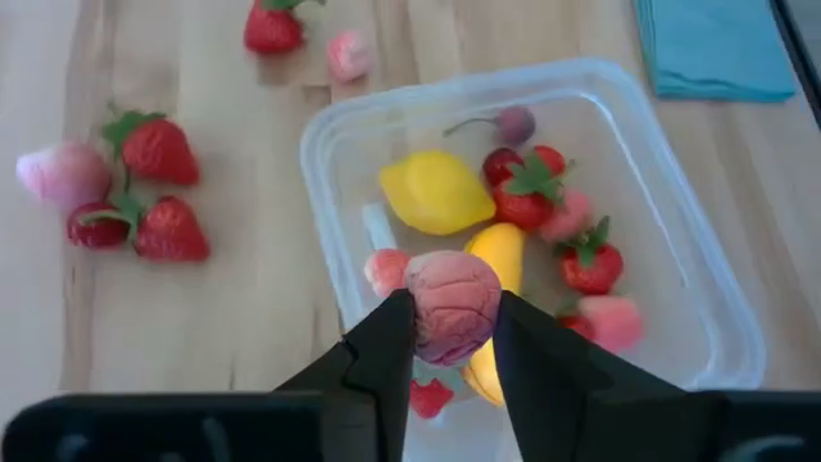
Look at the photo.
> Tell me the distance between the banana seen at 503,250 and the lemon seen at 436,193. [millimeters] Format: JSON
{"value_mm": 45}
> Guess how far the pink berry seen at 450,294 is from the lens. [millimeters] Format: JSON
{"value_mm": 92}
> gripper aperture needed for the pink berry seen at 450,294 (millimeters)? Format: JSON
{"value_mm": 20}
